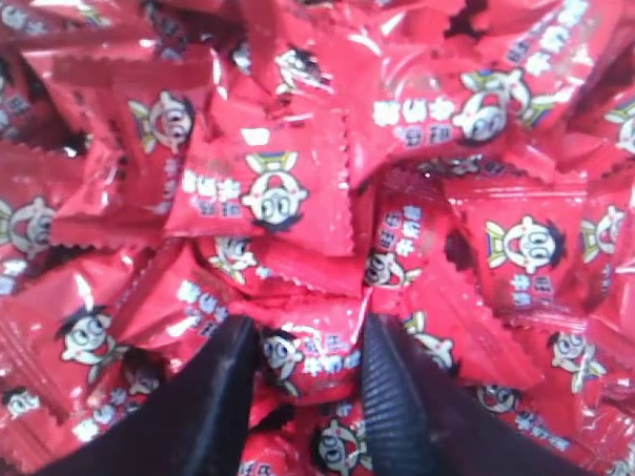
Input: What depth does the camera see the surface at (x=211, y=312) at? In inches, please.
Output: Around 5 inches.
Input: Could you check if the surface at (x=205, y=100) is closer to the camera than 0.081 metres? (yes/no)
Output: no
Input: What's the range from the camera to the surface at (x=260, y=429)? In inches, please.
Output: It's roughly 5 inches from the lens.
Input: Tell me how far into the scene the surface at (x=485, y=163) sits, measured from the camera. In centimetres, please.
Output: 11 centimetres.
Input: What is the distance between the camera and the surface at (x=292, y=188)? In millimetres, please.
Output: Somewhere near 102 millimetres.
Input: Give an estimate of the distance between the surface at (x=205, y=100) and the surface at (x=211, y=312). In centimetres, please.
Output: The distance is about 5 centimetres.
